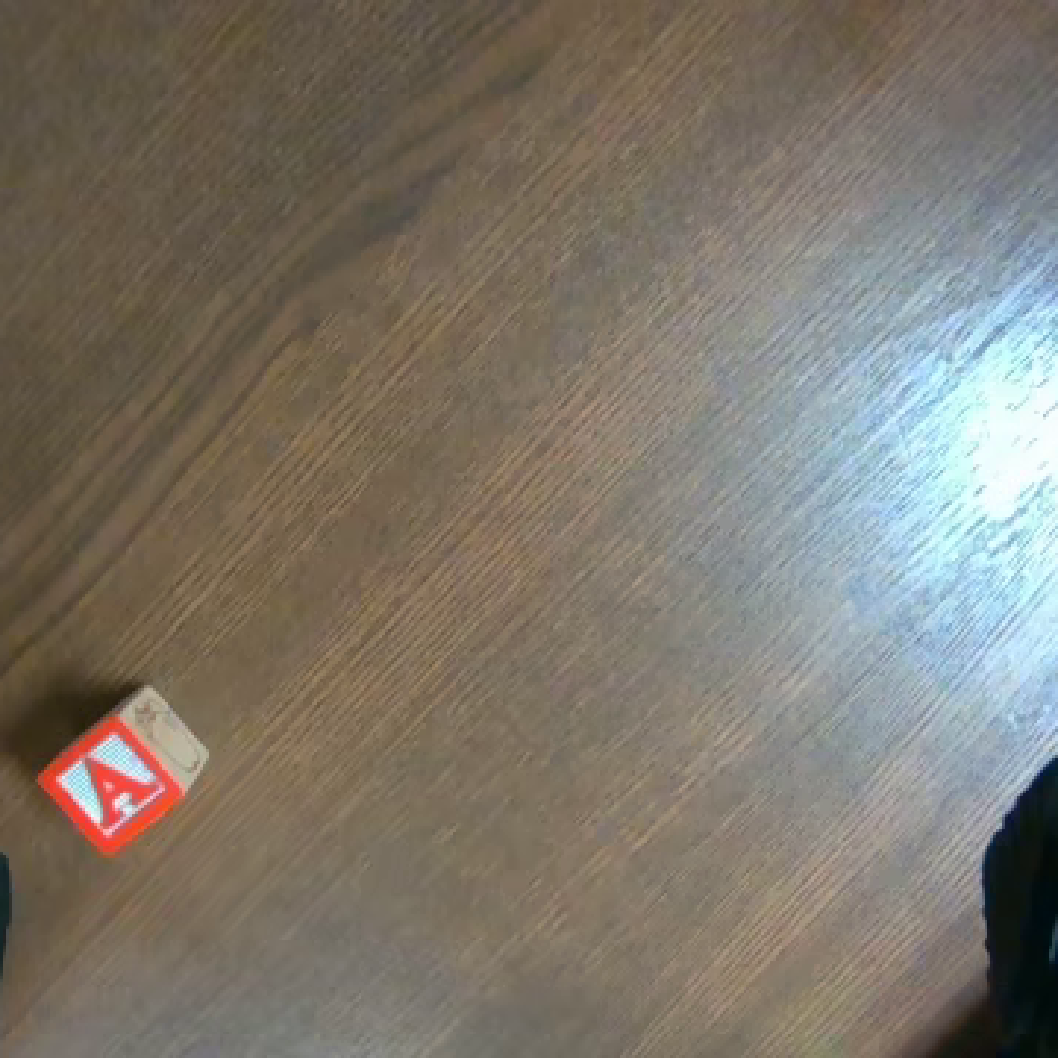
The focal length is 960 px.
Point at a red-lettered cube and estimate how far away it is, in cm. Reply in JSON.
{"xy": [124, 774], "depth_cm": 26.2}
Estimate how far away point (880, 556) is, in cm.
29.1
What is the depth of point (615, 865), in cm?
30.1
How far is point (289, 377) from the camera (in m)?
0.280
